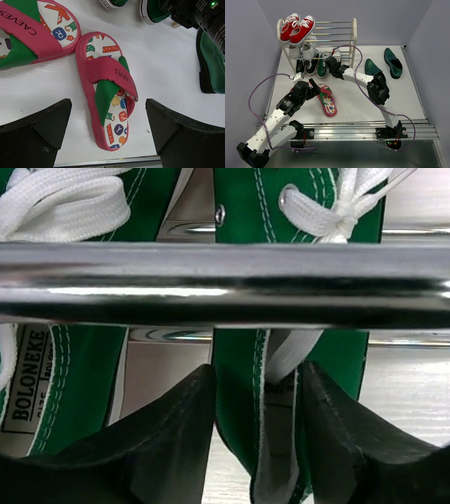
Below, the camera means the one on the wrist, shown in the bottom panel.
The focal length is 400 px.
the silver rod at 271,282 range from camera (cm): 10.7
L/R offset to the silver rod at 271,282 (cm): right by 0.5
